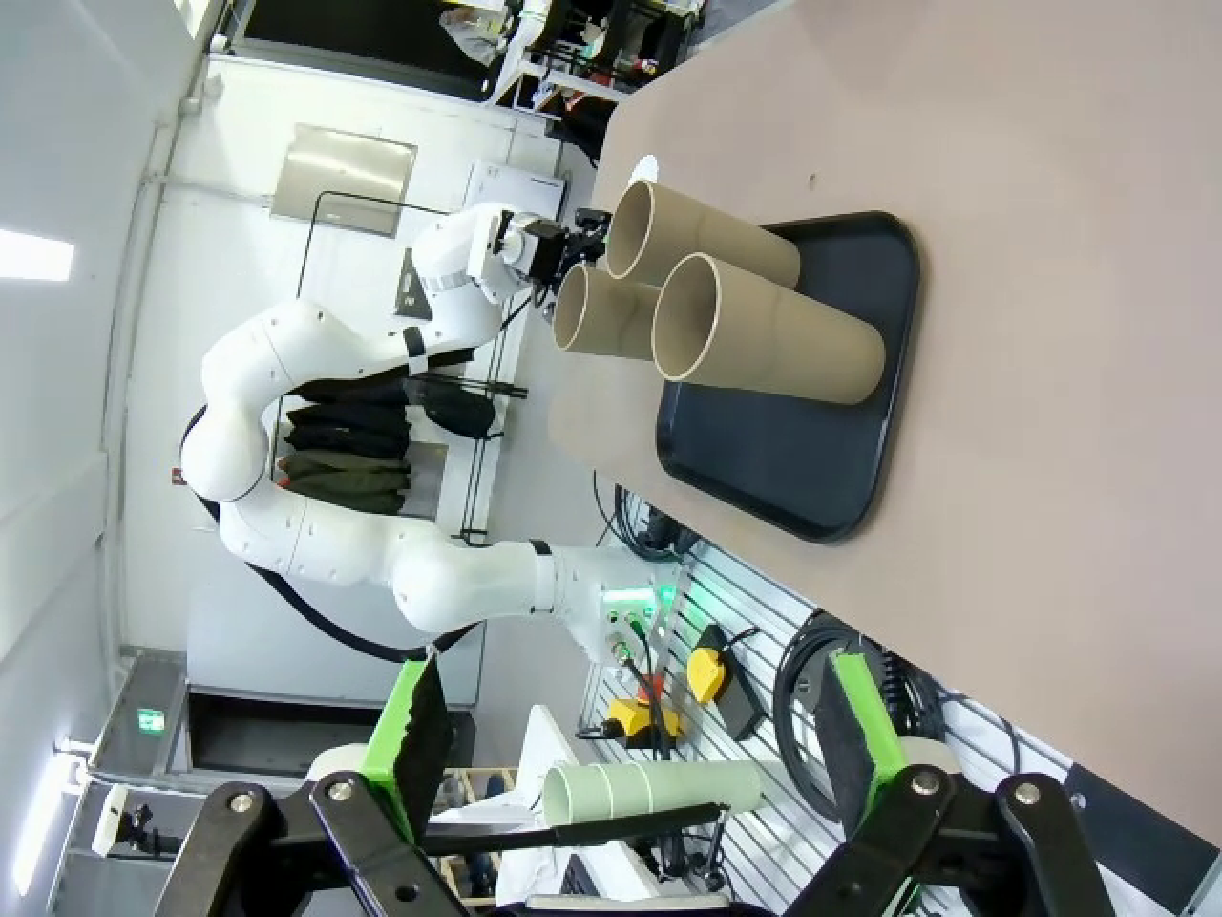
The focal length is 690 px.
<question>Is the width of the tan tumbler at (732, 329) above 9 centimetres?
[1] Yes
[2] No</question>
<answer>[2] No</answer>
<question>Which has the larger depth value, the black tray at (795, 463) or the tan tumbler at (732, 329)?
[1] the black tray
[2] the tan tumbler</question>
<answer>[1] the black tray</answer>
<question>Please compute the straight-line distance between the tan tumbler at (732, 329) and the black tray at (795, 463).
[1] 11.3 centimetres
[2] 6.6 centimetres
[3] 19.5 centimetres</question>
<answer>[3] 19.5 centimetres</answer>
